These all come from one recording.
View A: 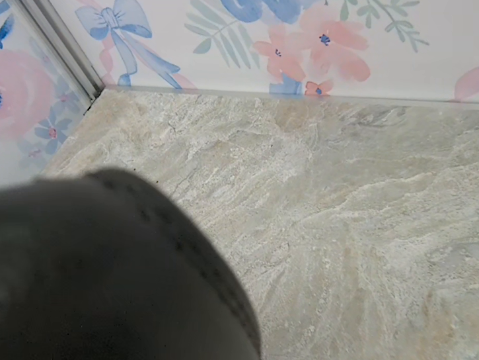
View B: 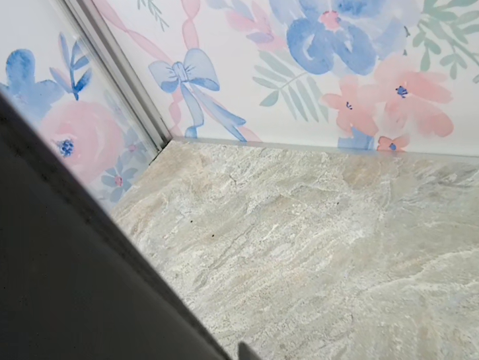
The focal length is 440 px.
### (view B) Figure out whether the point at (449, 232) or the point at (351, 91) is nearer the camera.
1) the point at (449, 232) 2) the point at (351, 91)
1

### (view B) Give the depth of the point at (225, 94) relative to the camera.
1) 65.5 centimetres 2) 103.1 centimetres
1

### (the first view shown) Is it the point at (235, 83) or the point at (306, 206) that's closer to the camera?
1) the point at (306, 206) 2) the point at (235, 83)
1

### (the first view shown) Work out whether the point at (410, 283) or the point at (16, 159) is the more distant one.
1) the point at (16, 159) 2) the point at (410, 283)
1

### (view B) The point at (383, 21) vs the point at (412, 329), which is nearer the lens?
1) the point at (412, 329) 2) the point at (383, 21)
1

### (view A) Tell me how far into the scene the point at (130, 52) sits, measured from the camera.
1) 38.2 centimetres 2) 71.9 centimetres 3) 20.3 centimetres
2

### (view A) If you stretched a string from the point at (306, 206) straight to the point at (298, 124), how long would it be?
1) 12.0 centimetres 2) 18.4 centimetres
1

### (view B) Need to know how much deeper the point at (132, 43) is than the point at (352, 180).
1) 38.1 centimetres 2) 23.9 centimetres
2

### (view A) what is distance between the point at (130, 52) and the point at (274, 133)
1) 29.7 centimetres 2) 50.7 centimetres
1

